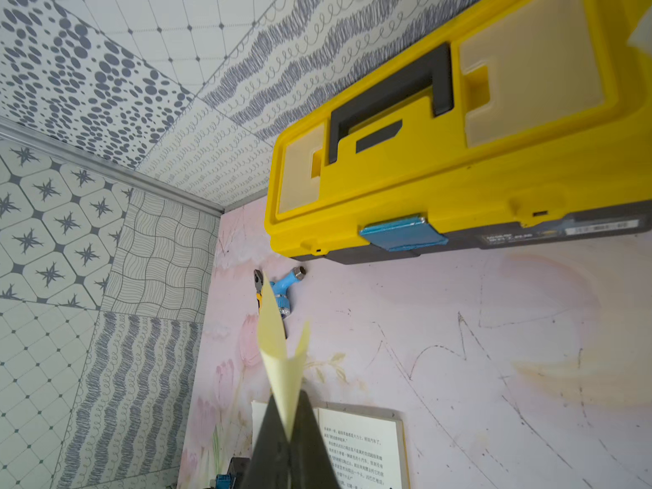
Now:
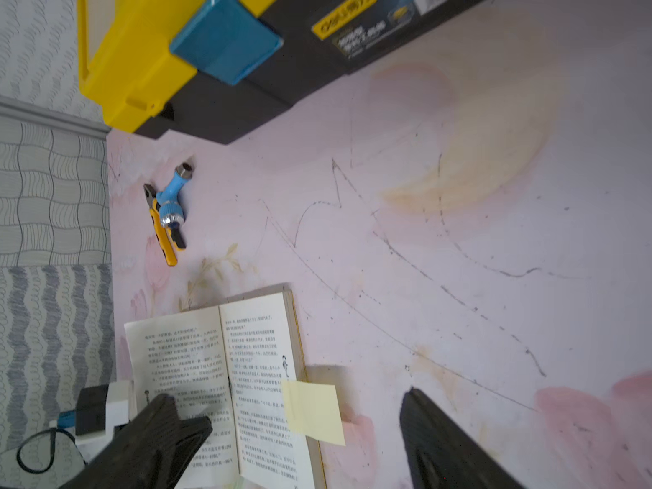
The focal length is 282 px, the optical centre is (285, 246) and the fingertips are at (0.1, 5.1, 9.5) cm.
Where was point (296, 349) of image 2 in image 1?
[405, 485]
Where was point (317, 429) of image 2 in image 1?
out of view
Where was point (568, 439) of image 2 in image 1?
out of view
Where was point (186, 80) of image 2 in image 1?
[358, 245]
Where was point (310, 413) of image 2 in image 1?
out of view
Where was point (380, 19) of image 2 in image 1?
[529, 233]
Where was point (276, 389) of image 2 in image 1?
out of view
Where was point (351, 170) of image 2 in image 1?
[479, 329]
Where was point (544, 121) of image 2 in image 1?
out of view
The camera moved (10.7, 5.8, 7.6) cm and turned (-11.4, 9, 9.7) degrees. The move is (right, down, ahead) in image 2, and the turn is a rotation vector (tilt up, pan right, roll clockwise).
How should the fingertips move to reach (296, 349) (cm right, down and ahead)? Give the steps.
Match in image 1: (405, 485)
Lens distortion: small
With the camera's turn undone = (405, 485) rotated by (11.4, -9, -9.7) degrees = (372, 377)
Shift in x = 372 - 296 = 76 px
Pixels from centre = 372 - 285 = 87 px
Depth = (focal length * move right - pixels from centre * move ahead) / shift = (282 * 10.7 - 87 * 7.6) / 76 = (3017.4 - 661.2) / 76 = 2356.2 / 76 = 31.0 cm
Right of the camera ~ 1.2 cm
Down from the camera ~ 10.7 cm
From the fingertips = (right, down, depth) - fingertips = (1.2, 10.7, 31.0) - (0.1, 5.1, 9.5) = (1.1, 5.6, 21.5) cm
Between the fingers? no
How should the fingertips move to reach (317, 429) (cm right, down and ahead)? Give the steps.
Match in image 1: out of view, so can't triangulate
Estimated depth ~ 29.0 cm
Right of the camera ~ 3.3 cm
Down from the camera ~ 17.6 cm
From the fingertips = (right, down, depth) - fingertips = (3.3, 17.6, 29.0) - (0.1, 5.1, 9.5) = (3.2, 12.5, 19.5) cm
Between the fingers? no
